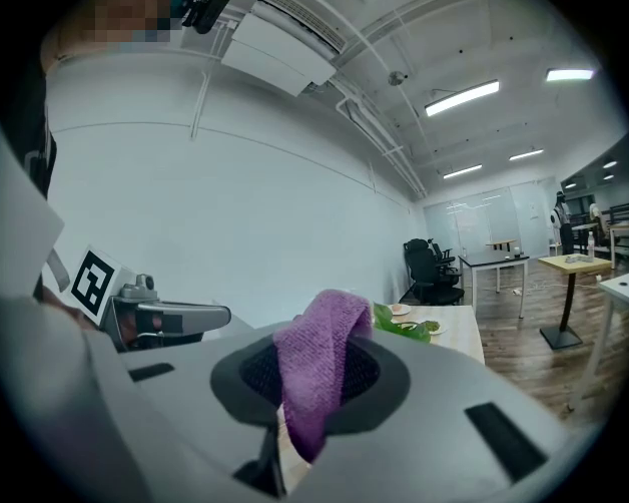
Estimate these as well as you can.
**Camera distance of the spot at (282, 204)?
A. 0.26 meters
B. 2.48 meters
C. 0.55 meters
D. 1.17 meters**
D

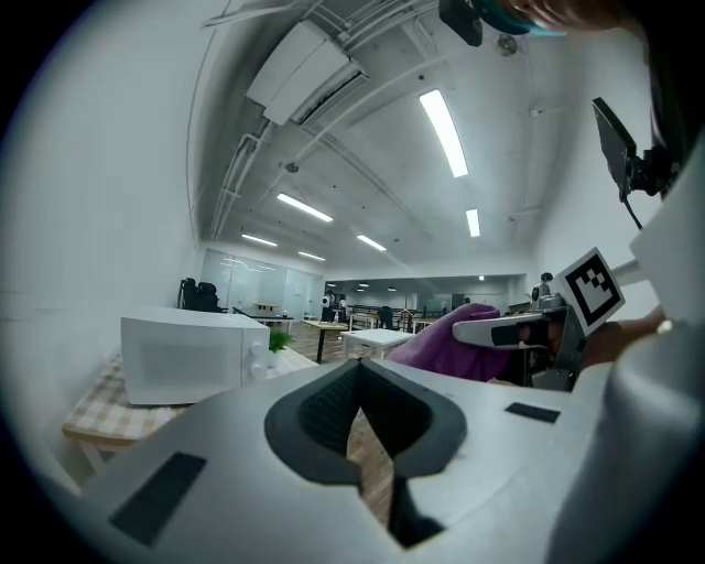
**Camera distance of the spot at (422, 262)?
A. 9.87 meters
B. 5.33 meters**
B

